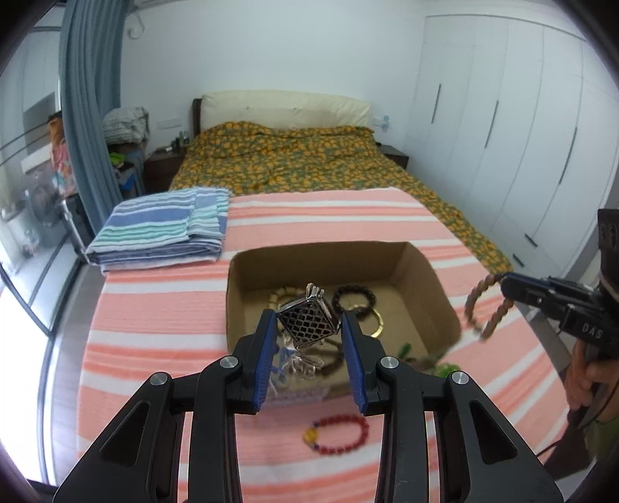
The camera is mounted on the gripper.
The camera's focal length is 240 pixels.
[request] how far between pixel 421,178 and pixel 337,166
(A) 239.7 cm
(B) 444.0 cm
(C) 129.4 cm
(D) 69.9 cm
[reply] C
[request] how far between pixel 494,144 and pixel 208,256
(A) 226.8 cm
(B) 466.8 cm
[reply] A
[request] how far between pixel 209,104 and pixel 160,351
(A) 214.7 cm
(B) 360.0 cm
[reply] A
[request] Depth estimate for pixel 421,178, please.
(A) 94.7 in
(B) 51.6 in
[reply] A
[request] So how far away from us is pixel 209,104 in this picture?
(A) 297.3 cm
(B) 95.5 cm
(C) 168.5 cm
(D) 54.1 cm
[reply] C
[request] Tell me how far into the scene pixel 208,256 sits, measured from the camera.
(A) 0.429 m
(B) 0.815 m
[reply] A
